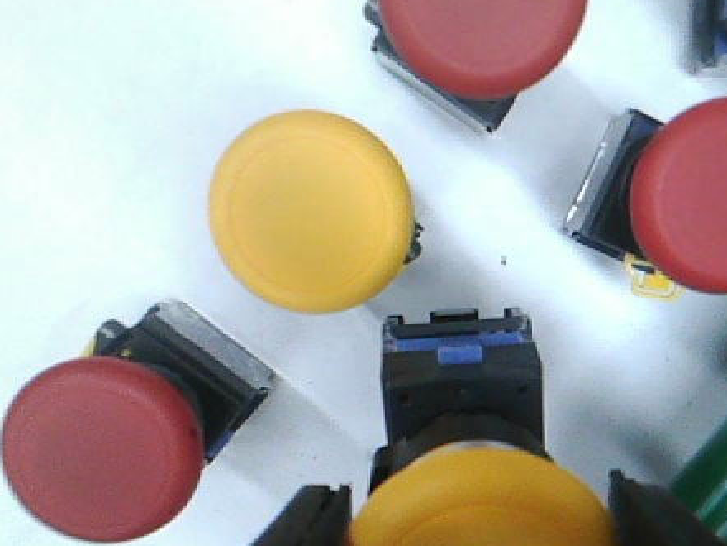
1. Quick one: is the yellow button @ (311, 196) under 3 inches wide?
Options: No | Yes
Yes
